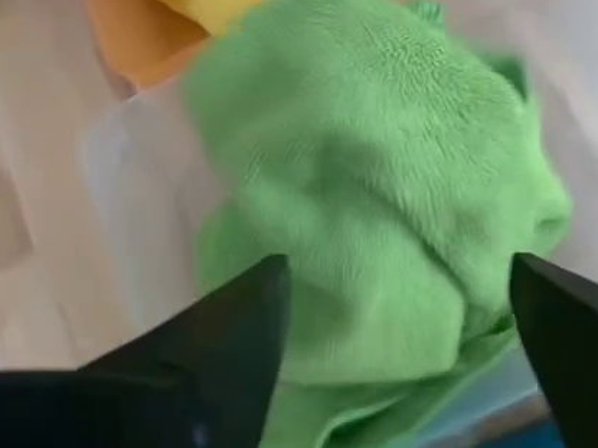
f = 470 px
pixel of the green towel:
column 375, row 193
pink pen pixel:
no pink pen in view
